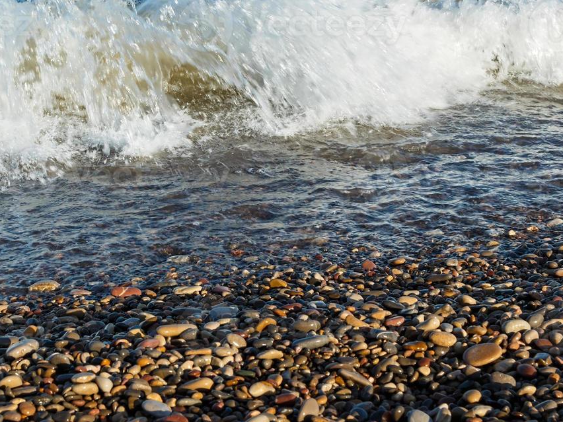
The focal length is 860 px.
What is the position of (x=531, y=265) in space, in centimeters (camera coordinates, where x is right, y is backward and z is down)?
(129, -448, 28)

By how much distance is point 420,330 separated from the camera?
12.2 ft

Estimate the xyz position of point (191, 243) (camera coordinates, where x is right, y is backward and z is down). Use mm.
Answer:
(-514, -4879, 184)

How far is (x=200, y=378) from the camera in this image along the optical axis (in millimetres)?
3417

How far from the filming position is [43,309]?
418 centimetres

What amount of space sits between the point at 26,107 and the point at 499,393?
4994mm

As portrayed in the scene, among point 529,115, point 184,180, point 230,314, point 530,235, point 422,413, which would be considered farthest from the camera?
point 529,115

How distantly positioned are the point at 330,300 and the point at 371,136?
105 inches

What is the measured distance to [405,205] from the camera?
17.4 ft

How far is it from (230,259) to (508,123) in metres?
3.11

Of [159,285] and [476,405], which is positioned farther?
[159,285]

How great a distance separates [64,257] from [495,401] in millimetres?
2534

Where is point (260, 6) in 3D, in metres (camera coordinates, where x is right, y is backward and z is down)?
(-0.19, -7.94, -1.90)

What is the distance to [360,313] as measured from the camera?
3936mm

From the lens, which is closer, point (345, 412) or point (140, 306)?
point (345, 412)

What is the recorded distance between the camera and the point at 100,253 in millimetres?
4776

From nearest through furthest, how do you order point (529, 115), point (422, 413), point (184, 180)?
1. point (422, 413)
2. point (184, 180)
3. point (529, 115)

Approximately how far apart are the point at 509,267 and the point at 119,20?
4604mm

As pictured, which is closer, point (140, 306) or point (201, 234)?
point (140, 306)

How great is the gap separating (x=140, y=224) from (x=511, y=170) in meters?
2.51

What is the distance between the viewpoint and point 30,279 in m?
4.50

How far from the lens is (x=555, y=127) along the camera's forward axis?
22.1 ft

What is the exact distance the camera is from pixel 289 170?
5.96 m
